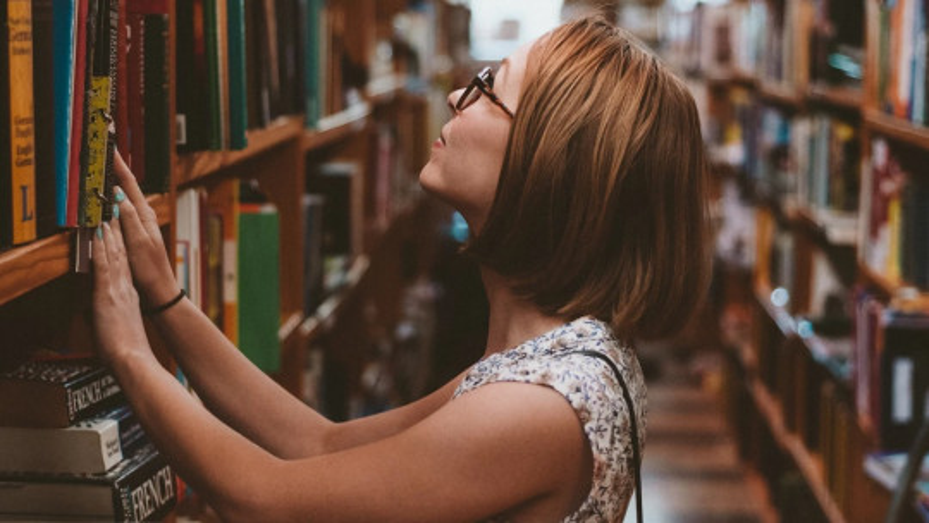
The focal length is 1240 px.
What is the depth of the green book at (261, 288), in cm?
198.4
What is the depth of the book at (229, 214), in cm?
191.7
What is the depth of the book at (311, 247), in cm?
268.6
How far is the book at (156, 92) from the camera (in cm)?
137.7
